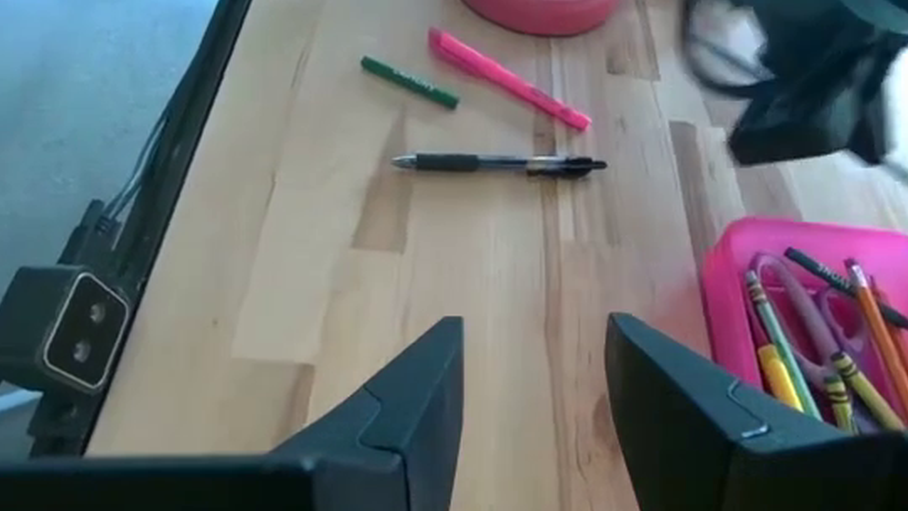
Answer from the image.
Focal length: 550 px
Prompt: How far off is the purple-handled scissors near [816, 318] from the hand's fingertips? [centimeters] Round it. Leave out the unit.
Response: 28

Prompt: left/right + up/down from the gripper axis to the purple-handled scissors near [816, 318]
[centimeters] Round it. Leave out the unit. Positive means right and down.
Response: [19, 10]

